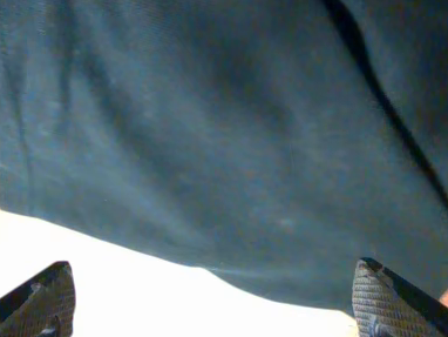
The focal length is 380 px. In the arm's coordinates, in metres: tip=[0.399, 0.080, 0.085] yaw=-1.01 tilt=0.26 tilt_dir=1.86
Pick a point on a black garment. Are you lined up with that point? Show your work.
Black garment: at (257, 106)
Spot straight below the gripper: (257, 169)
Gap right in the picture ≈ -0.001 m
Gap up in the picture ≈ 0.029 m
Picture right, in the arm's axes = (cos(yaw), sin(yaw)) = (cos(-1.01), sin(-1.01)) = (0.532, -0.847)
Picture up, in the arm's axes = (-sin(yaw), cos(yaw)) = (0.847, 0.532)
Move = gap right × picture right + gap up × picture up = -0.001 × (0.532, -0.847) + 0.029 × (0.847, 0.532) = (0.024, 0.016) m
Target = tip + move = (0.399, 0.080) + (0.024, 0.016) = (0.423, 0.096) m
Distance to move = √(0.024² + 0.016²) = 0.029 m
Lined up (within 0.02 m)? 0.029 ≥ 0.02, so no
